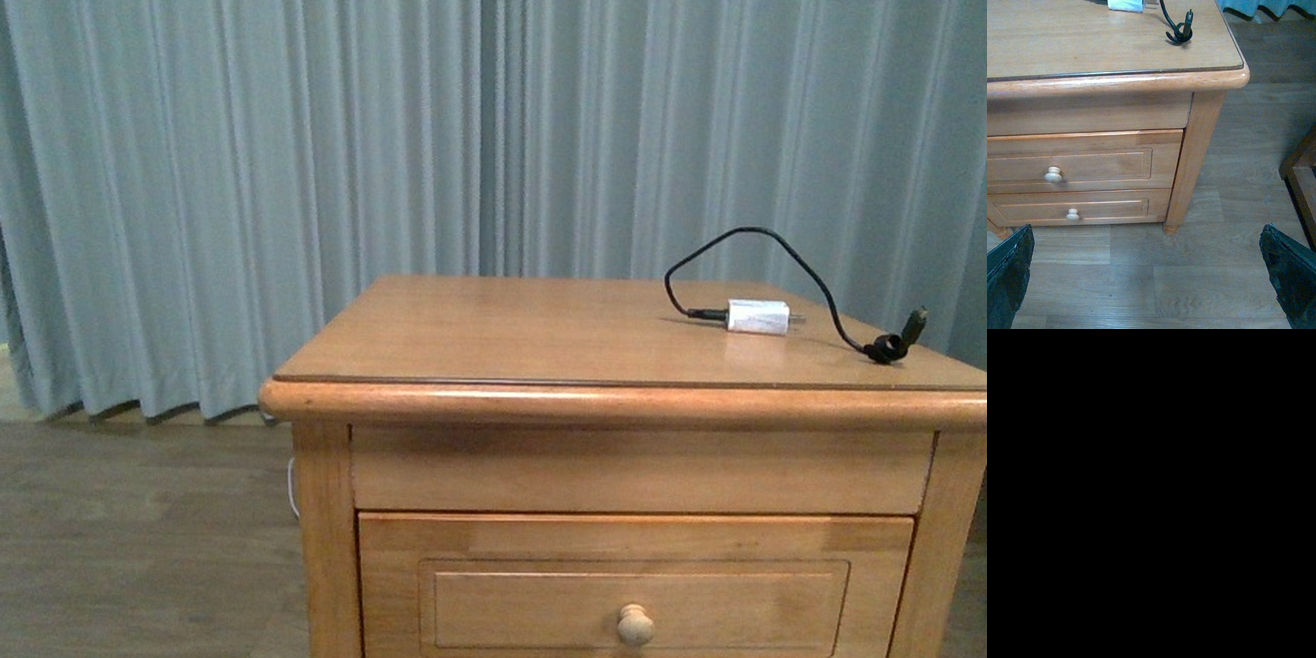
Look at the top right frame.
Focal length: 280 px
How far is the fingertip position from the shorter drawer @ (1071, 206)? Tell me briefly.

The gap between the jaw tips and the shorter drawer @ (1071, 206) is about 44.4 centimetres.

